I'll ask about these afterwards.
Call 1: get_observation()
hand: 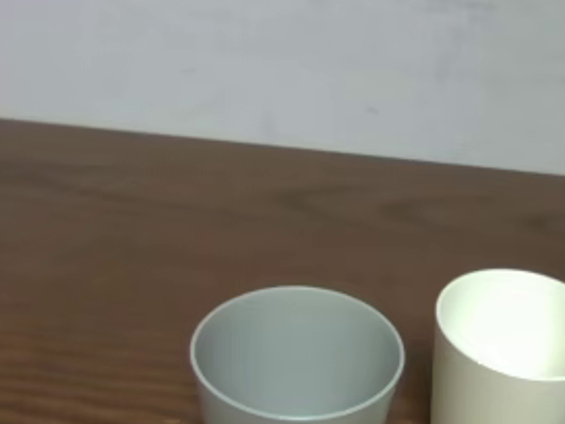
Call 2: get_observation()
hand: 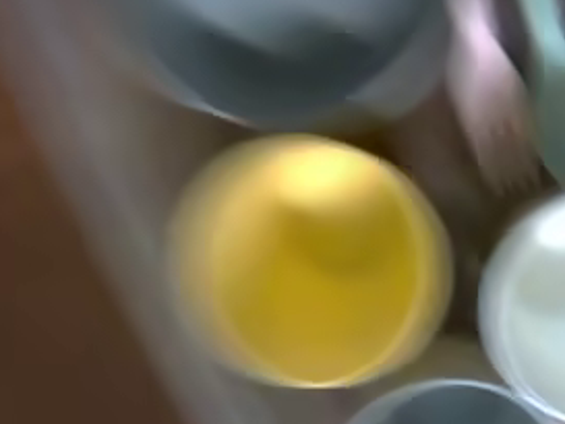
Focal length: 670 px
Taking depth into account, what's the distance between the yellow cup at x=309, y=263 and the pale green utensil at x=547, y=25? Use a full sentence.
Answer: The yellow cup at x=309, y=263 and the pale green utensil at x=547, y=25 sit about 14.5 cm from each other.
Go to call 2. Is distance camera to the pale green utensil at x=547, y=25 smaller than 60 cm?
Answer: Yes.
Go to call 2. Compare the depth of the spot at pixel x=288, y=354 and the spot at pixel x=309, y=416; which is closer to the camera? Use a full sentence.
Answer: Measured from the camera, the closer of the spot at pixel x=288, y=354 and the spot at pixel x=309, y=416 is the spot at pixel x=288, y=354.
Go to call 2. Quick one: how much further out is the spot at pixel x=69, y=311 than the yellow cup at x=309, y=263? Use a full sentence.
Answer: Behind the yellow cup at x=309, y=263, at a greater camera distance, sits the spot at pixel x=69, y=311, by 8.7 cm.
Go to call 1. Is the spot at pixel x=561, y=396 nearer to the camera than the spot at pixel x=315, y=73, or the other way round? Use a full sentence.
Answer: In the depth comparison of the spot at pixel x=315, y=73 and the spot at pixel x=561, y=396, the closer one is the spot at pixel x=561, y=396.
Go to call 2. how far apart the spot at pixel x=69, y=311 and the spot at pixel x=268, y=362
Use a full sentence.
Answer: The real-world distance between the spot at pixel x=69, y=311 and the spot at pixel x=268, y=362 is approximately 14.2 cm.
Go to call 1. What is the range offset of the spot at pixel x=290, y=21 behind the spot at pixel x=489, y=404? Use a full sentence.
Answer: The depth gap between the spot at pixel x=489, y=404 and the farther spot at pixel x=290, y=21 is 31.5 cm.
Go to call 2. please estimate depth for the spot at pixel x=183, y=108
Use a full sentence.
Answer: From the lens, the spot at pixel x=183, y=108 is about 31.5 cm away.
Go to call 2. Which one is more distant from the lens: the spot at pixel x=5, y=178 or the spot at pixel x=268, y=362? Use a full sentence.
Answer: When the spot at pixel x=5, y=178 and the spot at pixel x=268, y=362 are compared by camera distance, the farther is the spot at pixel x=5, y=178.
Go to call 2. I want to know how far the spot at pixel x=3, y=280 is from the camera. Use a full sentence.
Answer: The camera depth at the spot at pixel x=3, y=280 is 33.9 cm.
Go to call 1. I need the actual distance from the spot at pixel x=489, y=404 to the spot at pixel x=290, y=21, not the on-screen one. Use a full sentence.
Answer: The segment joining the spot at pixel x=489, y=404 and the spot at pixel x=290, y=21 has a length of 39.4 cm.
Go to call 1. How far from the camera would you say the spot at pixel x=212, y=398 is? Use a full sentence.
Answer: The camera depth at the spot at pixel x=212, y=398 is 23.1 cm.
